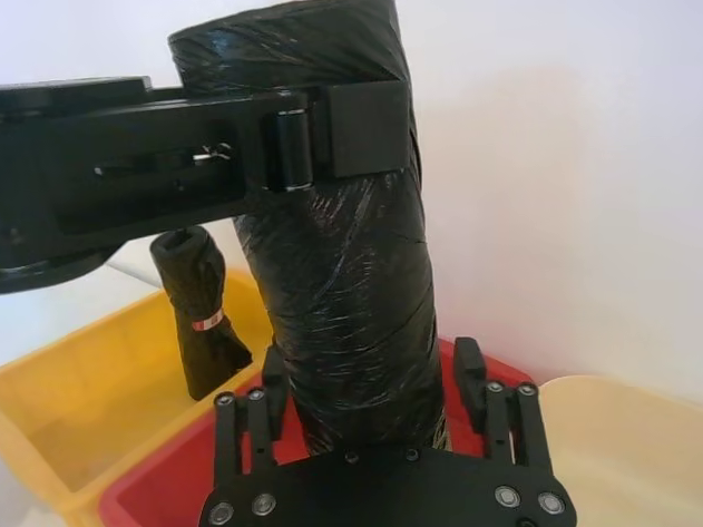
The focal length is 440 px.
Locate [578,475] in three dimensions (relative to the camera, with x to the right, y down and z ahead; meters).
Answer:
(0.166, 0.155, 0.317)

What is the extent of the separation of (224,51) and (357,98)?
0.093ft

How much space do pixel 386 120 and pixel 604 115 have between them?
0.213m

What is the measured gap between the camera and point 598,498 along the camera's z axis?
303 mm

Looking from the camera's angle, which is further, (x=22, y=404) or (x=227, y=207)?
(x=22, y=404)

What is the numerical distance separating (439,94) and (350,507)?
270 mm

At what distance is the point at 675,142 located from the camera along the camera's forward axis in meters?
0.238

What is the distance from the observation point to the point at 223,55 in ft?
0.278

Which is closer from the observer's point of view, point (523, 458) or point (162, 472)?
point (523, 458)

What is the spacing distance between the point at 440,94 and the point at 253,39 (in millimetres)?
241

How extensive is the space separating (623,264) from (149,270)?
558mm

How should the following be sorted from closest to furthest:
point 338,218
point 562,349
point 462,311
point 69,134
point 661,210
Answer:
point 69,134 < point 338,218 < point 661,210 < point 562,349 < point 462,311

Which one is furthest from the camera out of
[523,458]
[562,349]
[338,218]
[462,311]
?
[462,311]

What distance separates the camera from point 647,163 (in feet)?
0.818

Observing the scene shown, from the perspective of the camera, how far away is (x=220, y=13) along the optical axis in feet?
1.207

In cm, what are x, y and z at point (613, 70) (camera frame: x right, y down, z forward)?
(14.6, -10.8, 24.0)

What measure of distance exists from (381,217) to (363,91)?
0.028 m

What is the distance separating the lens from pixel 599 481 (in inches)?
12.28

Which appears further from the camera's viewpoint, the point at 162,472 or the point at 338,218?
the point at 162,472

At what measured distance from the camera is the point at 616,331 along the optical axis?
29.8cm

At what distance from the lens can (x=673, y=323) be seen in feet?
0.907

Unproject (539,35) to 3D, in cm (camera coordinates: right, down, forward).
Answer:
(11.1, -13.4, 25.3)

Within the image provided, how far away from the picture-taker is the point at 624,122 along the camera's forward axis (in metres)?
0.247
